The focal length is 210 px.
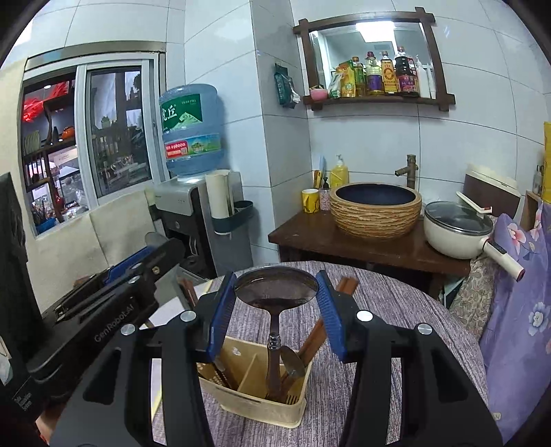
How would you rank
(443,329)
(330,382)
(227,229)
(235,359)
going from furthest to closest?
(227,229), (443,329), (330,382), (235,359)

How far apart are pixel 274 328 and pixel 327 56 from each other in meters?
1.20

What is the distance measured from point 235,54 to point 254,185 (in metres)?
0.61

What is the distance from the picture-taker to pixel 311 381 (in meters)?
0.28

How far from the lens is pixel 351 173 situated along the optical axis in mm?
1024

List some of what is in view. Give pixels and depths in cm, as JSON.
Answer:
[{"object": "lidded white pot", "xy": [454, 230], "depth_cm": 45.6}, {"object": "purple-grey striped cloth", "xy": [395, 309], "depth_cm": 39.8}, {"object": "holder", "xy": [255, 402], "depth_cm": 16.1}, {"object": "wooden counter", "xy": [310, 237], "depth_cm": 80.0}, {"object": "woven basin", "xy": [375, 213], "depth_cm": 62.1}]

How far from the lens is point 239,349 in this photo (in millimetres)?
231

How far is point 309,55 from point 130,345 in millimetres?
1240

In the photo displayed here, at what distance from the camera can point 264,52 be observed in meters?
0.68

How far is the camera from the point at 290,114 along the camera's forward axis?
2.941 feet

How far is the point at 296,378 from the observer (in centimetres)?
17.9

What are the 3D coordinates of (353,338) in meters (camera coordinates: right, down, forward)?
(0.028, 0.042, 0.065)

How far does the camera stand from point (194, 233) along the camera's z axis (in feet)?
2.59

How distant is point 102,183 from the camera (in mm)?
705

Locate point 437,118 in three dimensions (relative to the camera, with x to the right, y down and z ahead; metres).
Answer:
(0.738, -0.474, 0.672)

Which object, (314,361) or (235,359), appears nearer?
(235,359)

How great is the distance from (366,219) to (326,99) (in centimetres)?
61.9

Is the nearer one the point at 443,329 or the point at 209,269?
the point at 443,329
